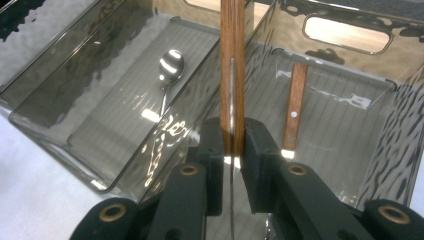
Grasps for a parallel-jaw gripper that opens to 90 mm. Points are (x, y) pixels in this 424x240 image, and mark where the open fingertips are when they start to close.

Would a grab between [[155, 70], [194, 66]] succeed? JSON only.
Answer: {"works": true}

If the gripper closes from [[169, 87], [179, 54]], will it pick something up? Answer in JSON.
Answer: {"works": false, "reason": "blocked"}

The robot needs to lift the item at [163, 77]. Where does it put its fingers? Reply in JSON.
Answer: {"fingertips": [[156, 71], [192, 68]]}

